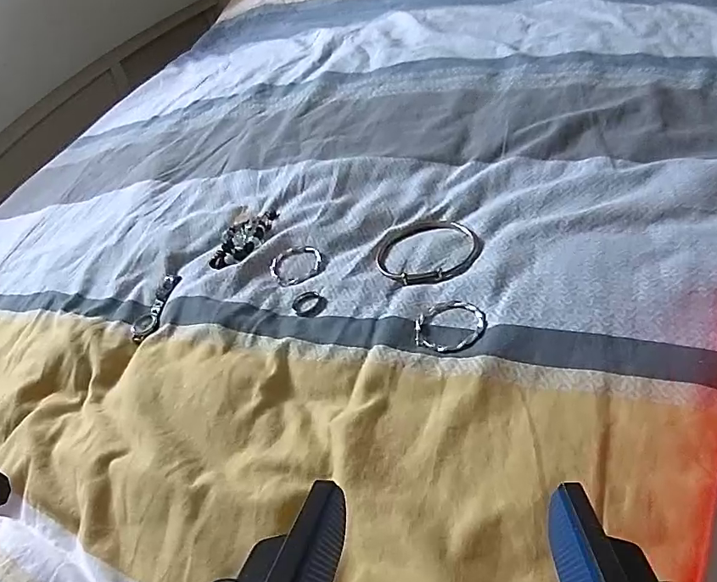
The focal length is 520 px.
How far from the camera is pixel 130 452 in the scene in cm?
29.5

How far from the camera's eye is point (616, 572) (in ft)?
0.242

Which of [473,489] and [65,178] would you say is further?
[65,178]

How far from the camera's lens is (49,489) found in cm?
30.1

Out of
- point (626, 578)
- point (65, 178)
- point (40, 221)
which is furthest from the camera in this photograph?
point (65, 178)

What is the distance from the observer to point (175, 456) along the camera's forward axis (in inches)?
11.12

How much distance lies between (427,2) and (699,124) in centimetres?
73.5

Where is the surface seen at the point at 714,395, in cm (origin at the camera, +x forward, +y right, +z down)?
(21.0, 17.3, 4.8)

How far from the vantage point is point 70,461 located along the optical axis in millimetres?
312

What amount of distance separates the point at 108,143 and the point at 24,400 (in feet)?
2.047

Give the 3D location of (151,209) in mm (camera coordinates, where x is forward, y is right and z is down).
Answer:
(540, -228, -92)

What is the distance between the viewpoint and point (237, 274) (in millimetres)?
393

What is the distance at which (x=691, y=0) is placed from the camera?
685 millimetres

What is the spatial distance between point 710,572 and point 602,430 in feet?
0.281

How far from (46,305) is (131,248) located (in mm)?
114

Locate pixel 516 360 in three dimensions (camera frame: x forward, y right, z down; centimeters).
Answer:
(26.5, 8.3, 3.6)

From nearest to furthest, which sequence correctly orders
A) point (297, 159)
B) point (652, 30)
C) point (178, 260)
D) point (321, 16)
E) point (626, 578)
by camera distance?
1. point (626, 578)
2. point (178, 260)
3. point (297, 159)
4. point (652, 30)
5. point (321, 16)

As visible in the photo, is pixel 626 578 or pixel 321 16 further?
pixel 321 16

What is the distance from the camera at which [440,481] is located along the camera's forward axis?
22.8 cm

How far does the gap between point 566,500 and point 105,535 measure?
272mm

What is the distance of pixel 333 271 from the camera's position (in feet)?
1.227

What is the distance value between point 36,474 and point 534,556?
33.7 cm

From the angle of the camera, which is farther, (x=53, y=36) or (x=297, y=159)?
(x=53, y=36)
